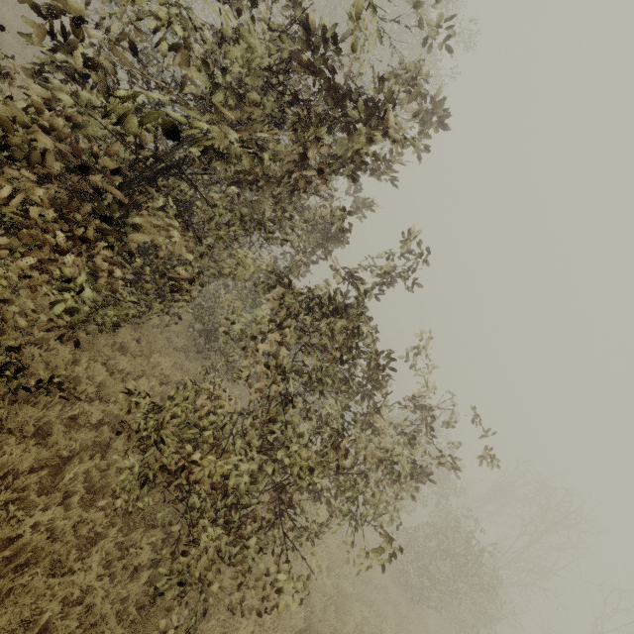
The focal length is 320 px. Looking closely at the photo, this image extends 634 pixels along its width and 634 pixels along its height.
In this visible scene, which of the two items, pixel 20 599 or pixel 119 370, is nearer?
pixel 20 599

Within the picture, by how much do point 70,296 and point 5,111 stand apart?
87.0 inches

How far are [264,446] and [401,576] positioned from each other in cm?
1443

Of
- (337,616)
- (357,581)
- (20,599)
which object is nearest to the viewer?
(20,599)

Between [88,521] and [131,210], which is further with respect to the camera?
[88,521]

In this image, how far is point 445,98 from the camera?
439 centimetres

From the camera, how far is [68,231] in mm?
2740

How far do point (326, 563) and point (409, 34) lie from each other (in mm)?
21142

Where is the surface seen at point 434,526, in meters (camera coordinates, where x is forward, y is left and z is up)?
(16.67, -6.17, -11.02)

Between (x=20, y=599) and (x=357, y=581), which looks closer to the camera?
(x=20, y=599)

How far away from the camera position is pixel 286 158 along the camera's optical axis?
2.64m

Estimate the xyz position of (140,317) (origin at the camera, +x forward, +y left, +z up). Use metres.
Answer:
(4.52, 2.52, -0.01)

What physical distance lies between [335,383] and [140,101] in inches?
168

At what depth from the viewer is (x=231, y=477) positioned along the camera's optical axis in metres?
3.30

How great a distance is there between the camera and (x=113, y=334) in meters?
7.38

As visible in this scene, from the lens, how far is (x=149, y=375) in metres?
8.05

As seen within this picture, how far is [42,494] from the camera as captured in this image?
452cm

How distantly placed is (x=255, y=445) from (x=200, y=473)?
1286mm

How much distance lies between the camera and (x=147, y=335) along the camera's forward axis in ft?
29.2

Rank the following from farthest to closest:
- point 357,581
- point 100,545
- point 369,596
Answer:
point 357,581 > point 369,596 > point 100,545

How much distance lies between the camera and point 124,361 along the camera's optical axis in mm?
7160

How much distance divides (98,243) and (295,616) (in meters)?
8.56

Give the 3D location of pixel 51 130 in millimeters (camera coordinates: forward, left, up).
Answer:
(2232, 1873, 1315)
